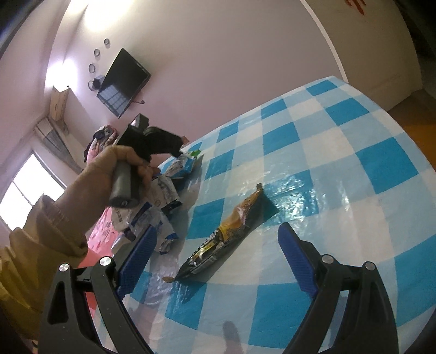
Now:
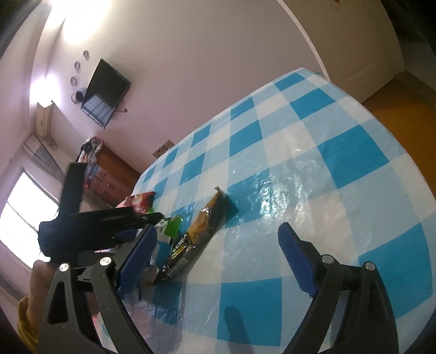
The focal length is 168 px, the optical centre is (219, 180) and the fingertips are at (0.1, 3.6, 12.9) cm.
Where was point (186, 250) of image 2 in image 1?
[217, 247]
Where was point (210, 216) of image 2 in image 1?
[249, 213]
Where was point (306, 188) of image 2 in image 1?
[347, 191]
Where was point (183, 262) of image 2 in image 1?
[211, 259]
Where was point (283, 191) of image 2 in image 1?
[325, 193]
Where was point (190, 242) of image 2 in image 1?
[222, 239]
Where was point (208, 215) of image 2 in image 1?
[245, 212]
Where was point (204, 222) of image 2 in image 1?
[239, 219]
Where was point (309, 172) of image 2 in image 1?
[349, 176]
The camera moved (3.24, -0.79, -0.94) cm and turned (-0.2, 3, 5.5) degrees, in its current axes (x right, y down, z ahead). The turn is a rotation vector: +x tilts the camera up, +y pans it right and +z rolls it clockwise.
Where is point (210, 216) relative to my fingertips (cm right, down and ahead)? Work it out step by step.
In image 1: (249, 213)
Lens distortion: small
Without the rotation = (249, 213) rotated by (0.2, -3, -5.5) degrees = (243, 210)
Disparity in x = 243 − 210 = 33 px
Pixels from centre = 243 − 219 = 24 px
Depth = (focal length × move right − pixels from centre × move ahead) ÷ disparity = (168 × 3.24 − 24 × (-0.94)) ÷ 33 = (544.32 − (-22.56)) ÷ 33 = 566.88 ÷ 33 = 17.2 cm
Right of the camera = (x − centre x) × depth ÷ focal length = (210 − 219) × 17.2 ÷ 168 = -0.9 cm
Down from the camera = (y − centre y) × depth ÷ focal length = (216 − 180) × 17.2 ÷ 168 = 3.7 cm
Offset = (right, down, depth) − fingertips = (-0.9, 3.7, 17.2) − (0.1, 3.6, 12.9) = (-1.0, 0.1, 4.3) cm
Between the fingers? no
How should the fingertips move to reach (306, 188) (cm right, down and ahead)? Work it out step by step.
In image 1: (347, 191)
Lens distortion: too large to triangulate
Depth ≈ 13.2 cm
Right of the camera ≈ 7.5 cm
Down from the camera ≈ 0.7 cm
Offset = (right, down, depth) − fingertips = (7.5, 0.7, 13.2) − (0.1, 3.6, 12.9) = (7.4, -2.9, 0.3) cm
Between the fingers? no
